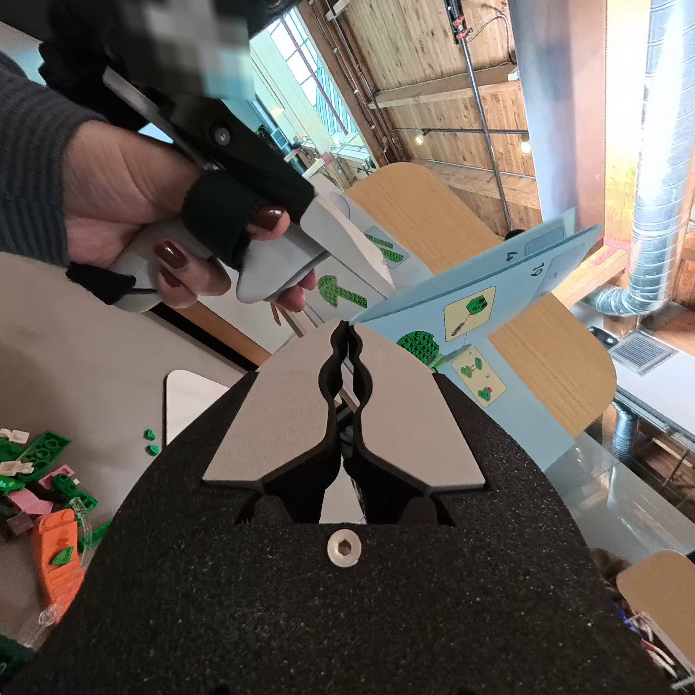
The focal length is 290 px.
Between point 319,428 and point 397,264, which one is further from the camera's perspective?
point 397,264

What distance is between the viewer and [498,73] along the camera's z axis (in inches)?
111.50

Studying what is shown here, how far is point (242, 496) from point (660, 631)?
156.1 centimetres

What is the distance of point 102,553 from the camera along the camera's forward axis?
52 millimetres

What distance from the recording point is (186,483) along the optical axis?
0.063 m

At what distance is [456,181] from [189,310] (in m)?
5.184

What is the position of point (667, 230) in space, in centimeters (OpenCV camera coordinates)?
(201.9, -74.1, 183.9)

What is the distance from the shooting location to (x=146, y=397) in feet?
0.928

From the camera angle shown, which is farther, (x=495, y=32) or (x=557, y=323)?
(x=495, y=32)

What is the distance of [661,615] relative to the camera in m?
0.918

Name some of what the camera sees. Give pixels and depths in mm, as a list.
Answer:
- pale table [75,357]: 250 mm

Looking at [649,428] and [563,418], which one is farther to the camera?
[649,428]

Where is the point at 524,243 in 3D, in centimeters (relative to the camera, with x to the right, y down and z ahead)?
(8.1, -4.8, 13.3)

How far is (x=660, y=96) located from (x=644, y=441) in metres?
3.684

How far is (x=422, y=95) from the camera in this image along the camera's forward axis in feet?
12.473

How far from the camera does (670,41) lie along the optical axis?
125.5 cm

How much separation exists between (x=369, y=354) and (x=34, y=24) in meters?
0.946

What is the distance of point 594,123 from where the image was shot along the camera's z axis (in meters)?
1.930
